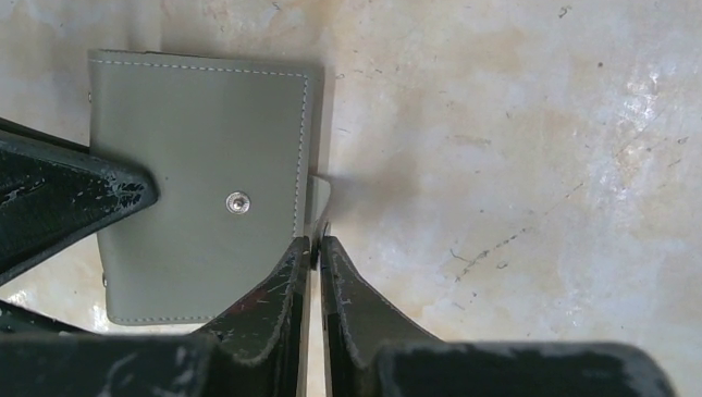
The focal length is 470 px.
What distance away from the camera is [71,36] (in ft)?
0.642

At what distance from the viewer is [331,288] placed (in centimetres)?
10.1

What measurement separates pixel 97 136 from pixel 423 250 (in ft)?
0.415

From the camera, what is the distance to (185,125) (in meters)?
0.163

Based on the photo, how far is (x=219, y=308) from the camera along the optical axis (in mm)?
187

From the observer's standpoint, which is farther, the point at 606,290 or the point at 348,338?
the point at 606,290

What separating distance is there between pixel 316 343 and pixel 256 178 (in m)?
0.081

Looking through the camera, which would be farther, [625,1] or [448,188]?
[448,188]

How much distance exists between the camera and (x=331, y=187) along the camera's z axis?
18.6 centimetres

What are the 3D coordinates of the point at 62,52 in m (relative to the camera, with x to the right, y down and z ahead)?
(-0.128, -0.065, 0.199)

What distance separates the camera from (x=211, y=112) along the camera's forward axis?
163 mm

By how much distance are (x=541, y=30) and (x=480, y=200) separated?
0.198ft

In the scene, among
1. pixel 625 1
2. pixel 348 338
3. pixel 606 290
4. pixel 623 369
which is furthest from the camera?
pixel 606 290

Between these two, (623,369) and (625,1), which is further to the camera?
(625,1)

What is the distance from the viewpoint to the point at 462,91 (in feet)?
0.537

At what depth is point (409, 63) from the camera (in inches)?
6.50

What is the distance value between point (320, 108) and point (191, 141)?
0.162 ft

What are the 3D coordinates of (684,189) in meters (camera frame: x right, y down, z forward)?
(0.107, -0.003, 0.156)

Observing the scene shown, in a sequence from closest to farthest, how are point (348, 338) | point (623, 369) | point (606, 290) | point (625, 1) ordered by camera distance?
point (623, 369), point (348, 338), point (625, 1), point (606, 290)

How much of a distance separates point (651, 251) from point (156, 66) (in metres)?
0.179

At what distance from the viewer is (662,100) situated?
0.491 ft

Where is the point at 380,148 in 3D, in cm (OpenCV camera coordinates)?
(1.1, -1.9, 17.6)

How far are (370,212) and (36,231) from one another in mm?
117
